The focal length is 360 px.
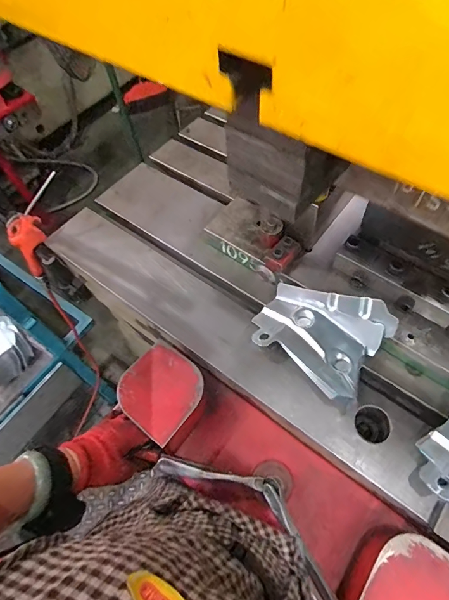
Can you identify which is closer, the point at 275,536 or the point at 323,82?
the point at 323,82

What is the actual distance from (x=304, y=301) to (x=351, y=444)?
221 mm

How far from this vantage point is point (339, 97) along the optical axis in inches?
7.84

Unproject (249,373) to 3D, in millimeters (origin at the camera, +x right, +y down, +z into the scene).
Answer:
(41, 116, 584)

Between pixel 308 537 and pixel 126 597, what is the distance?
393 mm

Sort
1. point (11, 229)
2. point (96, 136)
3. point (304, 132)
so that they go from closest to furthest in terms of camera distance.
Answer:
point (304, 132)
point (11, 229)
point (96, 136)

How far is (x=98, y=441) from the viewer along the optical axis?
50.4 cm

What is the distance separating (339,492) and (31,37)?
6.612ft

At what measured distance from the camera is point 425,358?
53.4cm

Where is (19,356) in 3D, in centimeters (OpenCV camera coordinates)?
(-50.0, 13.5, 91.4)

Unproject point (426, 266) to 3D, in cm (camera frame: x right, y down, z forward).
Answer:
(29.7, -5.0, 52.3)

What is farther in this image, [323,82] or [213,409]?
[213,409]

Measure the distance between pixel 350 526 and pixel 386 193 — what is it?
0.460m

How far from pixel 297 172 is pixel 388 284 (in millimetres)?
340

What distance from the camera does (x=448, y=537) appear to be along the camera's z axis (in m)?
0.448

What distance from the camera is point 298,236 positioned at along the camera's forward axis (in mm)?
605

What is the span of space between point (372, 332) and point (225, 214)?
0.337 m

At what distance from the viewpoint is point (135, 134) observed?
224.2 cm

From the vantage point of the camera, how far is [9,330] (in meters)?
0.921

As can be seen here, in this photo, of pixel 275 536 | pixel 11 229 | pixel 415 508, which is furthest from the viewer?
pixel 11 229

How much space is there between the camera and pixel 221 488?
1.771ft

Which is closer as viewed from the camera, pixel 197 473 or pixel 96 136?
pixel 197 473

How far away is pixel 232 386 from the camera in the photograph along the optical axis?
24.16 inches
